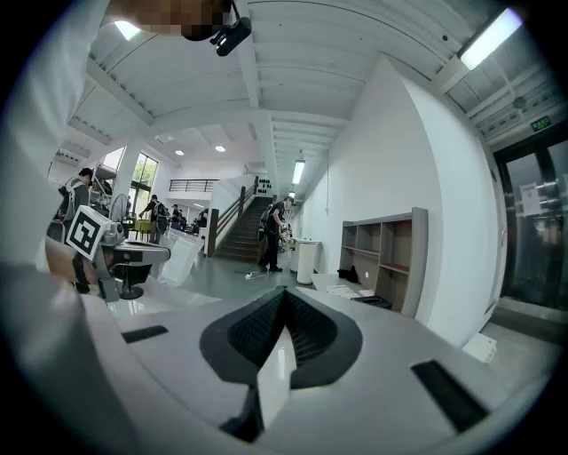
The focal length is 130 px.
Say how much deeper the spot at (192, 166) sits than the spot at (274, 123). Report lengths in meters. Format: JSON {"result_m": 2.39}
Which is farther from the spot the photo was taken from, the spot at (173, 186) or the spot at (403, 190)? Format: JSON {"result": "spot at (173, 186)"}
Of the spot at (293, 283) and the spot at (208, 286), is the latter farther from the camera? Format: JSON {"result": false}
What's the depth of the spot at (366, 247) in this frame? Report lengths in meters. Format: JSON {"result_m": 1.07}
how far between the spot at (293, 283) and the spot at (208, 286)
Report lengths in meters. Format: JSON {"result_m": 1.50}
